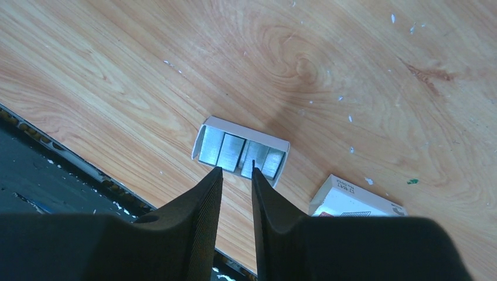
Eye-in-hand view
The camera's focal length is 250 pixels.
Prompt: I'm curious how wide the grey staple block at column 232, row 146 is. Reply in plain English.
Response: The estimated width of the grey staple block at column 232, row 146 is 1.2 cm.

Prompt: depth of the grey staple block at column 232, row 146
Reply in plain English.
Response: From the lens, the grey staple block at column 232, row 146 is about 15.8 cm away.

